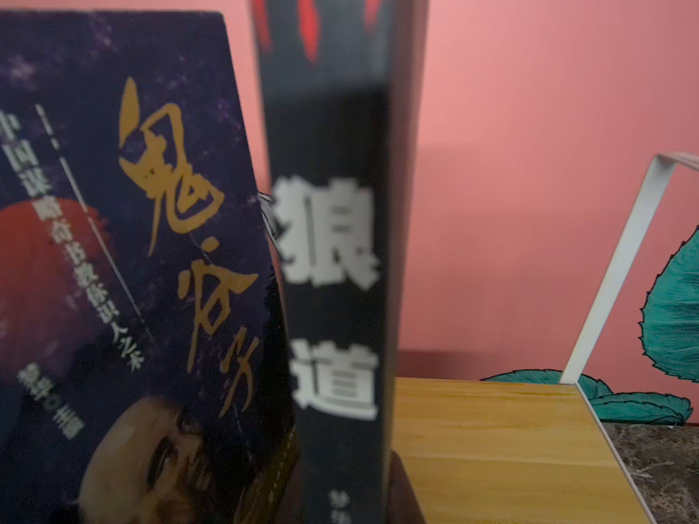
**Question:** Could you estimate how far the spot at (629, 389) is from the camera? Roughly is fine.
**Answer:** About 18 inches.

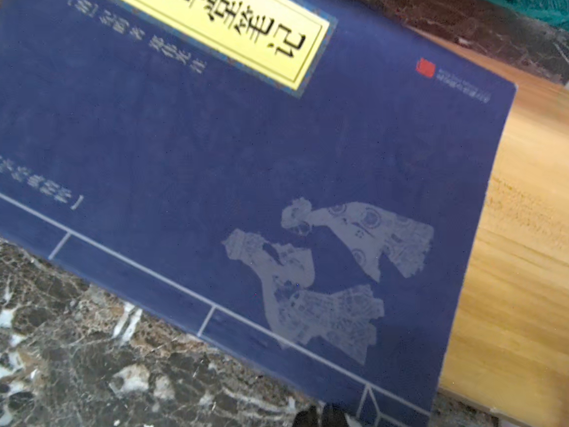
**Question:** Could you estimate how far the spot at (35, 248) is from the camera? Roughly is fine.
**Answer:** About 4 inches.

